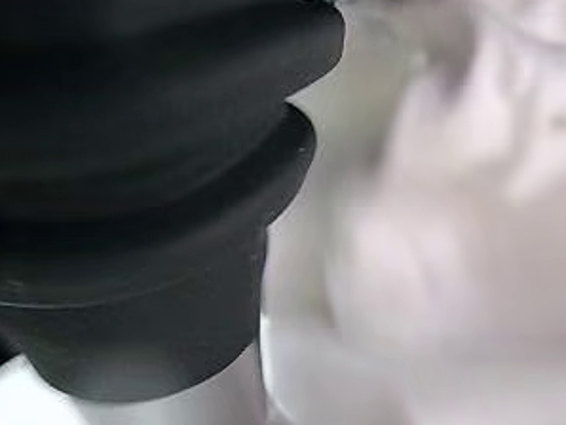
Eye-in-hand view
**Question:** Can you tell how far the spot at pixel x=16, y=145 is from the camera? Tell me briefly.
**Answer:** The distance from the camera to the spot at pixel x=16, y=145 is 4.5 cm.

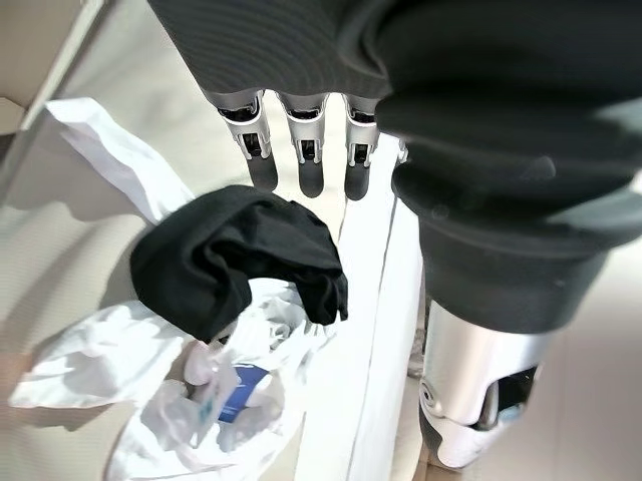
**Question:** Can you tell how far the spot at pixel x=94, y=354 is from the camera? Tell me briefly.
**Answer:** The distance from the camera to the spot at pixel x=94, y=354 is 31.8 cm.

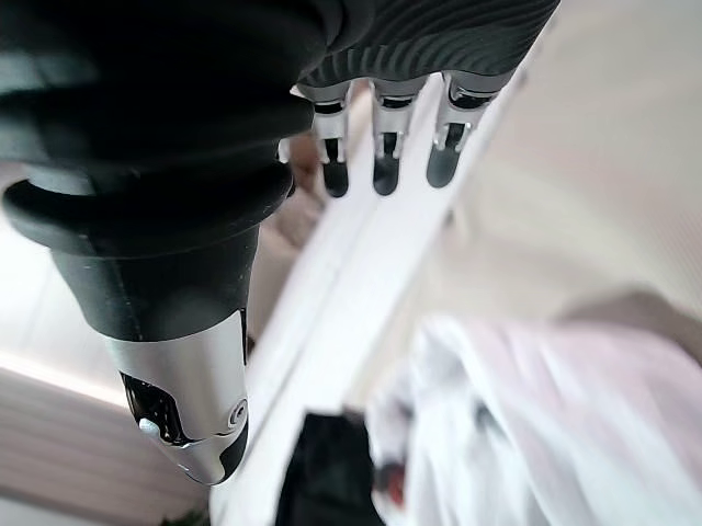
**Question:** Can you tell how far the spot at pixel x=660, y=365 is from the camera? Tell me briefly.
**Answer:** The distance from the camera to the spot at pixel x=660, y=365 is 16.6 cm.

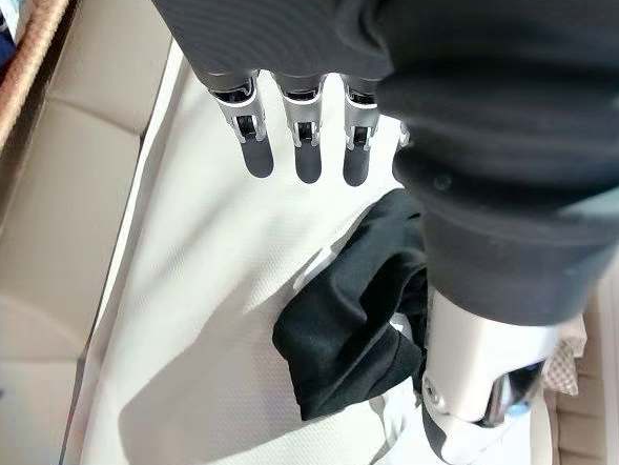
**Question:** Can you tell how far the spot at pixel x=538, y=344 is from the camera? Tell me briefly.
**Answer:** The distance from the camera to the spot at pixel x=538, y=344 is 6.4 cm.

